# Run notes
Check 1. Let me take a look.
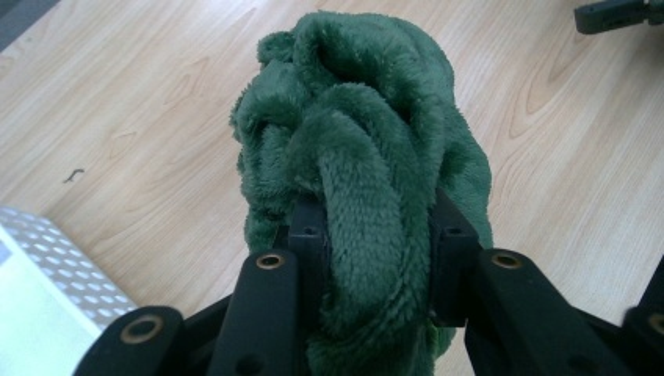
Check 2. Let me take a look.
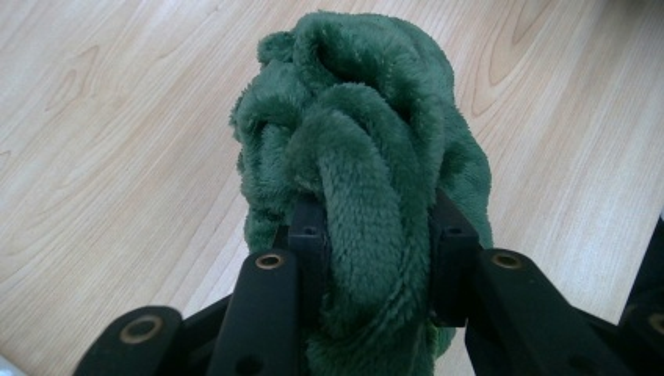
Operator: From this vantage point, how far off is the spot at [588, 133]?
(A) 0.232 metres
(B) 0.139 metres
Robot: (A)
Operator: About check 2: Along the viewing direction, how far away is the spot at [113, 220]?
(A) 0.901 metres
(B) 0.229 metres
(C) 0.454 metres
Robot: (B)
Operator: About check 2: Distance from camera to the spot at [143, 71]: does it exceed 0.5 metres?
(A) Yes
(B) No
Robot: (B)
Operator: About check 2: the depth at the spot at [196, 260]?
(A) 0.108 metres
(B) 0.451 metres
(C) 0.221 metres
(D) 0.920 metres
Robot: (C)
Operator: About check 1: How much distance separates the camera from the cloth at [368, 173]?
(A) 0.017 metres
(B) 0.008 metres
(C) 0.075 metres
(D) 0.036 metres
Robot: (C)
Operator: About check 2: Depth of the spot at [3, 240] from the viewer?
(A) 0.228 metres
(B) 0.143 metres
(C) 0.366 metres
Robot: (A)
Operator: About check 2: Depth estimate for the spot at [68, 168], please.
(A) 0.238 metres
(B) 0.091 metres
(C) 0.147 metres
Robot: (A)
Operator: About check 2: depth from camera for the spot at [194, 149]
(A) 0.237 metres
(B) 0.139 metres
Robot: (A)
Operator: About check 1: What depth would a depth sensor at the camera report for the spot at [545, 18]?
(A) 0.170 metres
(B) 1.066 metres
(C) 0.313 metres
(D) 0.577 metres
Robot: (C)
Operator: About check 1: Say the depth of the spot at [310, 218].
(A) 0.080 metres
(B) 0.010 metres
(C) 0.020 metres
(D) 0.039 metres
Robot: (A)
